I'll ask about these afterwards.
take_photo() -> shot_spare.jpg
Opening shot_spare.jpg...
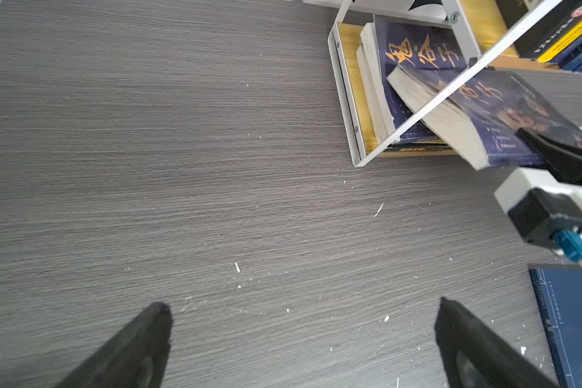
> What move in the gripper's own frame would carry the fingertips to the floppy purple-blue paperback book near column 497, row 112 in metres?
0.206 right, 0.000 up, 0.219 forward
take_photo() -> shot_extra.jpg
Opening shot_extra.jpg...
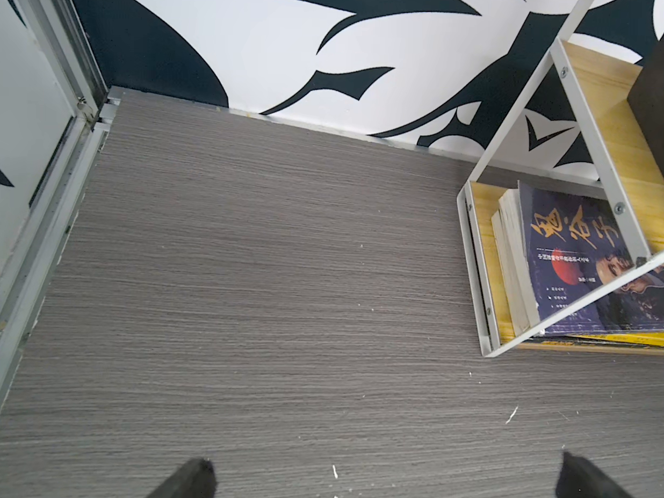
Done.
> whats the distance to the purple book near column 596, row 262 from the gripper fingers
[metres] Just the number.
0.367
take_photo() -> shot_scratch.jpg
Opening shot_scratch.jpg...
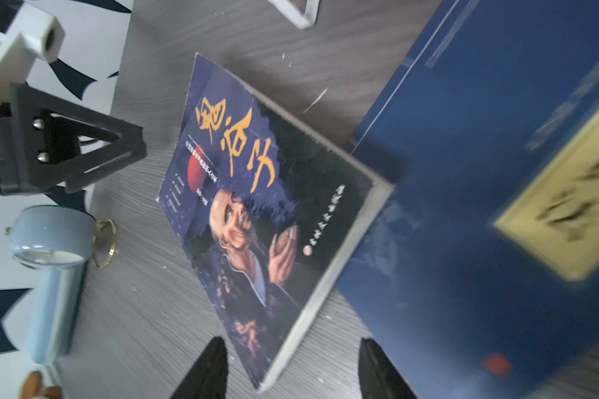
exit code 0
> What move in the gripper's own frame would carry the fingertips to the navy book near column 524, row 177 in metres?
0.092 right, 0.039 up, 0.045 forward
